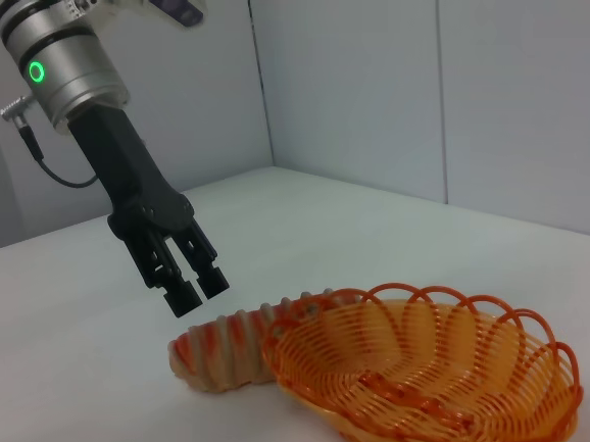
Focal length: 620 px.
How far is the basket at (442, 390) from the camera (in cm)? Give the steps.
Real size ≈ 18.4 cm
Edges: (263, 343), (575, 412)
Apparent size = sqrt((575 - 263)^2 + (412 - 343)^2) = 320 px
Depth = focal length * real size / apparent size = 620 * 18.4 / 320 = 35.6 cm
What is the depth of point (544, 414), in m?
0.32
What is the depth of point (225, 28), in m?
0.97
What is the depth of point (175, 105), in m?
0.96
